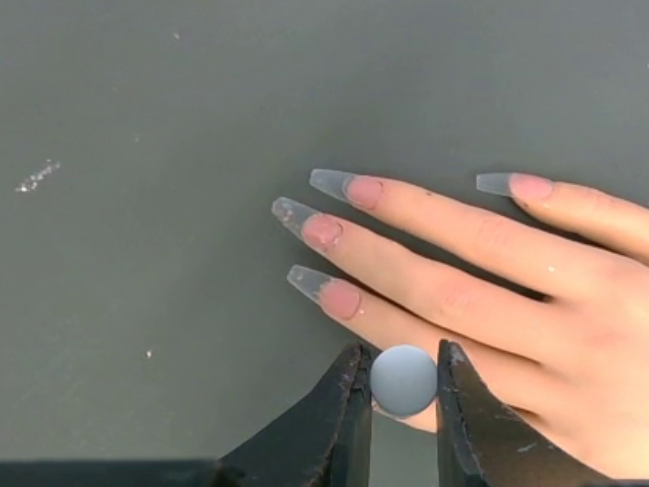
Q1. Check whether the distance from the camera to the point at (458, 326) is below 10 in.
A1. yes

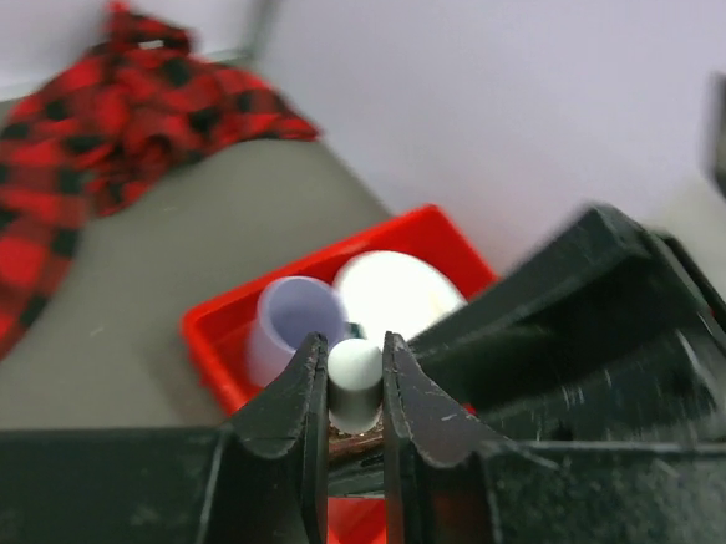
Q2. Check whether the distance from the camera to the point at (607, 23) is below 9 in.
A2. no

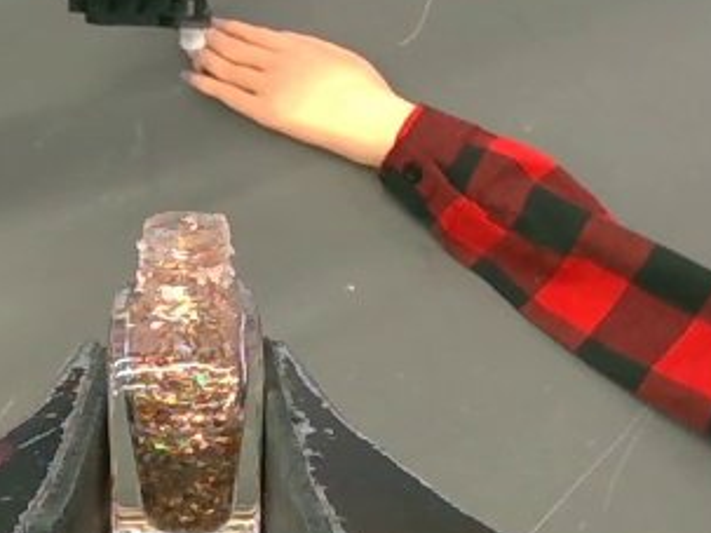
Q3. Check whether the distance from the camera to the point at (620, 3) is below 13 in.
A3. no

